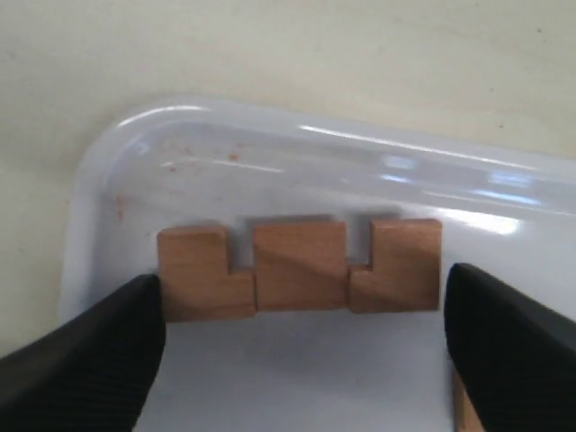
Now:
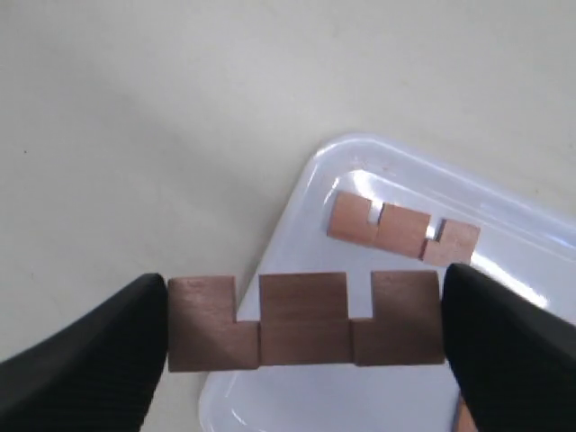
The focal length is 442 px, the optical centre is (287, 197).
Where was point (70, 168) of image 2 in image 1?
out of view
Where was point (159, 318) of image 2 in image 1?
on the gripper
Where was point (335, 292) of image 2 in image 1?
moved
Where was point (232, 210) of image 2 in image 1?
out of view
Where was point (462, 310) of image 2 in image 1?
on the gripper
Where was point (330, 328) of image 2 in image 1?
moved
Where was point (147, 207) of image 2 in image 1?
out of view
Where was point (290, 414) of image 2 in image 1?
out of view
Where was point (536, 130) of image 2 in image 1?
[480, 21]
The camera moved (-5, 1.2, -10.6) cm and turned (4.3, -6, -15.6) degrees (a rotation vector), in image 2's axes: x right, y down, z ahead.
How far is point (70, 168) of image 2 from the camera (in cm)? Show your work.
In image 1: out of view, so can't triangulate
Depth by eye ≈ 23.9 cm
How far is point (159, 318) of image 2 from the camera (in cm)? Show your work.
In image 1: it moves with the camera, so can't triangulate
Depth by eye ≈ 11.3 cm
